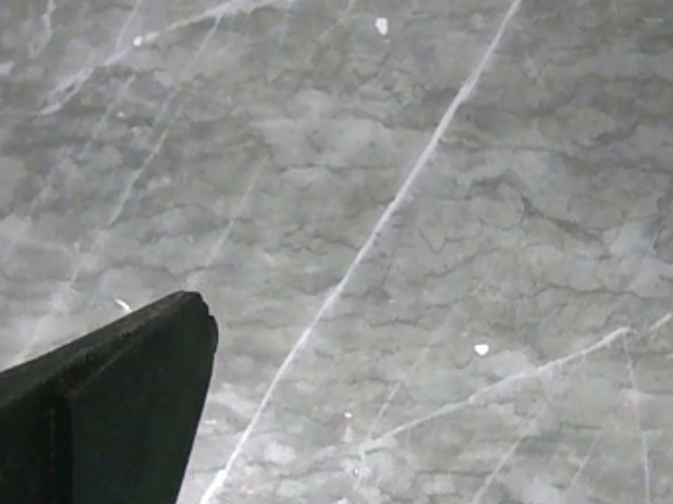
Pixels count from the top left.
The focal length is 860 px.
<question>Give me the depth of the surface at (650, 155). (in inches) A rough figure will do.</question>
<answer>About 10 in</answer>
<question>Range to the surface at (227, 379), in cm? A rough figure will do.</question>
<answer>About 29 cm</answer>
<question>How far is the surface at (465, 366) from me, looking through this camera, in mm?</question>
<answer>About 275 mm</answer>
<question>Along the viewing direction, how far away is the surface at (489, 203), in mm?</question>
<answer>About 271 mm</answer>
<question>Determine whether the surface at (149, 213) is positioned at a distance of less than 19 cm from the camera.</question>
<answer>No</answer>
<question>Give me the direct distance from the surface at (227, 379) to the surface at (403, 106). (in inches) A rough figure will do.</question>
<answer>About 4 in</answer>
